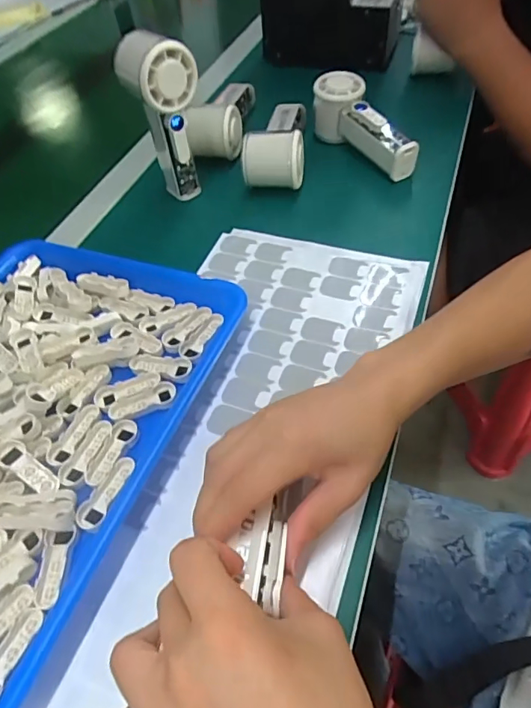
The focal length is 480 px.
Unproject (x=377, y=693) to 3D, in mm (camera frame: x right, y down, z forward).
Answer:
(136, 411, 585)

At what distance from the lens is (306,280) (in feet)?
1.423

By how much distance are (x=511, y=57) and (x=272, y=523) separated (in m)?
0.597

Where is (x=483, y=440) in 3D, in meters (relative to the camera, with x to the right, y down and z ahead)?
(0.466, 0.185, 1.030)

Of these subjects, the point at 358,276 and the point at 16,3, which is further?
the point at 16,3

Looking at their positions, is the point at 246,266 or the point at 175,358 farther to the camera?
the point at 246,266

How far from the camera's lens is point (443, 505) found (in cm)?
46.9

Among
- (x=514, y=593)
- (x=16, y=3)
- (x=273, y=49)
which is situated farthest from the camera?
(x=16, y=3)

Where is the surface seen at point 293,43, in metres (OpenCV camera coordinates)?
(0.040, -0.448, 0.696)

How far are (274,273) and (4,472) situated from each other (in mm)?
267

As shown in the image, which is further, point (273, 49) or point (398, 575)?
point (273, 49)

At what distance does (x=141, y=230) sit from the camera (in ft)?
1.749

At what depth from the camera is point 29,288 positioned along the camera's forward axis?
426mm

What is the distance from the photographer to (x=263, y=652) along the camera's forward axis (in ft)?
0.596

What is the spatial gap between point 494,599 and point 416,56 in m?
0.661

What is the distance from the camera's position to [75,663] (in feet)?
0.872

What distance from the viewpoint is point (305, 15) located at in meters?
0.655

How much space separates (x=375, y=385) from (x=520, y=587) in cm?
25.6

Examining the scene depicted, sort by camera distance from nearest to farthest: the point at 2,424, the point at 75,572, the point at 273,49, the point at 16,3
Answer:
the point at 75,572, the point at 2,424, the point at 273,49, the point at 16,3

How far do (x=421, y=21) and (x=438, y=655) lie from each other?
27.48 inches

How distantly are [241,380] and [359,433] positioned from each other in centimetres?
12.0

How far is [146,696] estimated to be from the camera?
189mm

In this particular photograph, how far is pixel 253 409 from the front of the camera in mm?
359
